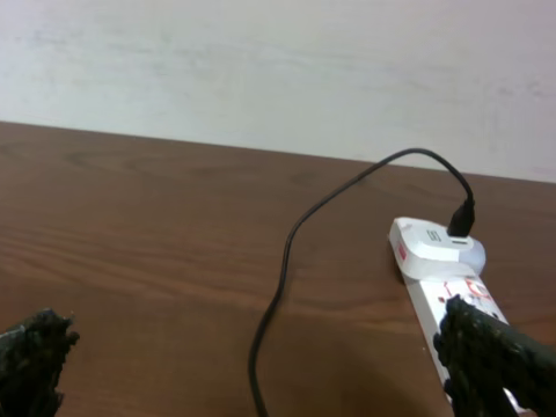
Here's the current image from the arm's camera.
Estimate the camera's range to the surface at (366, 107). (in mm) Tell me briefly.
Approximately 576 mm.
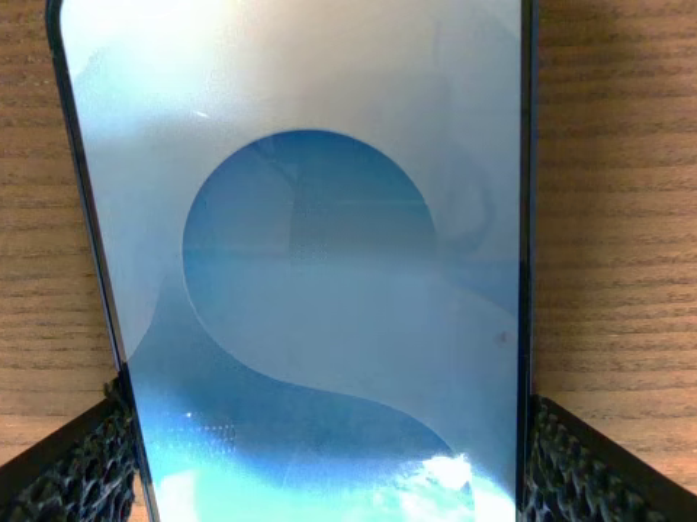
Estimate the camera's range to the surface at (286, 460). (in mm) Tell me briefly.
Approximately 88 mm.
